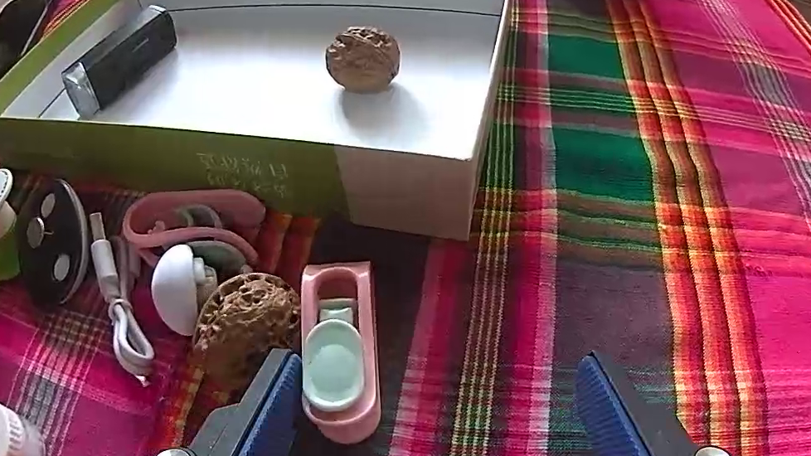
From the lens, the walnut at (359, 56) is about 192 mm away.
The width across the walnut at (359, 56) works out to 30 mm.
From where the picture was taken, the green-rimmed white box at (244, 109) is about 205 mm away.
